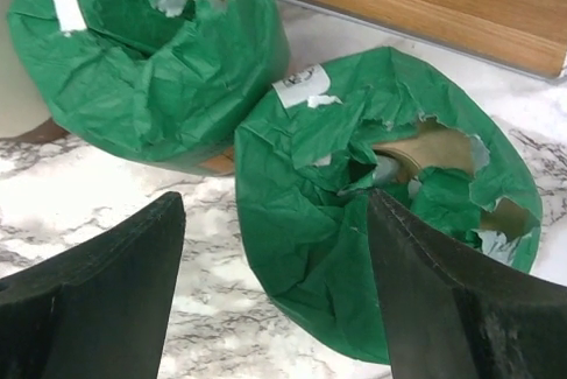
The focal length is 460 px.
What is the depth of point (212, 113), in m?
0.17
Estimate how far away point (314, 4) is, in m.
0.29
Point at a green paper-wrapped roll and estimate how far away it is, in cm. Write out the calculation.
Pixel: (360, 111)
Endpoints: (255, 272), (490, 119)
Span in pixels = √((490 − 255)² + (272 − 119)²) = 280 px
Actual span ≈ 9.8 cm
Depth = focal length × actual span ÷ span in pixels = 460 × 9.8 ÷ 280 = 16.1 cm
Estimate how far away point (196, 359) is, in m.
0.28
